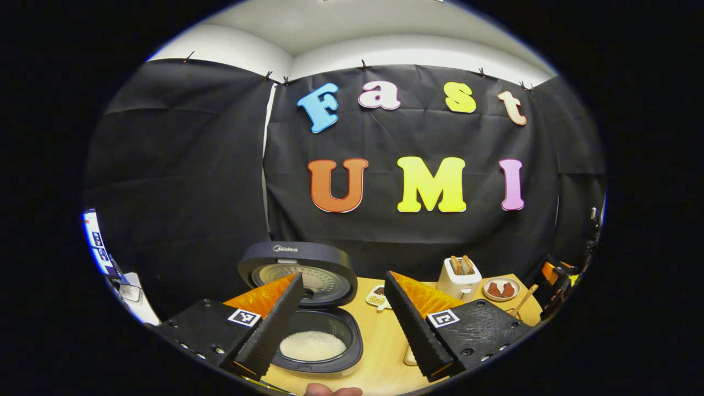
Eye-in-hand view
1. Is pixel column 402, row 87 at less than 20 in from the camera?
No.
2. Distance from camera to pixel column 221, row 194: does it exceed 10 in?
Yes.
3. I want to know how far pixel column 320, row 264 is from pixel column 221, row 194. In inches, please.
Just about 30.1 in.
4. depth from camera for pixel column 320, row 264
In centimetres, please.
Estimated at 23.3 cm.
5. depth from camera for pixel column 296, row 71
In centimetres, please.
Approximately 87.6 cm.
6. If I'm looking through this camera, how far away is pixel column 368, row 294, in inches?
Approximately 23.4 in.
